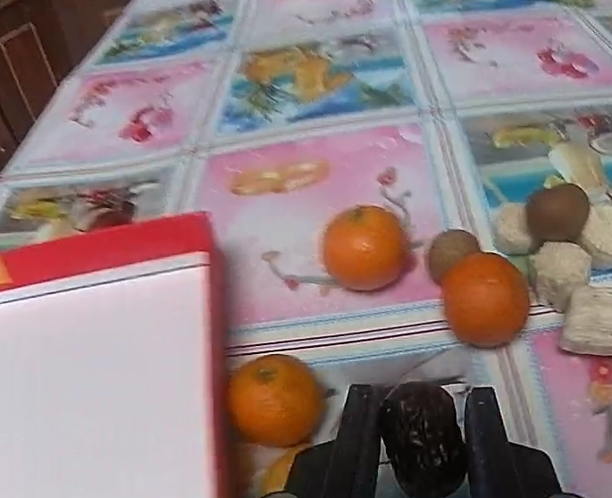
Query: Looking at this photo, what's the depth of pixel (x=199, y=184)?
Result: 30.3 cm
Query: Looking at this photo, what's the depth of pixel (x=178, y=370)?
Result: 21.0 cm
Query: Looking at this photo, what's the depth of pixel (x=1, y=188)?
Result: 33.8 cm
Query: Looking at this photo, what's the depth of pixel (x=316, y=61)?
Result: 38.9 cm
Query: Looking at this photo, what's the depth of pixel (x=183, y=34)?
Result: 48.2 cm
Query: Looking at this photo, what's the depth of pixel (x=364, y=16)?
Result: 44.0 cm
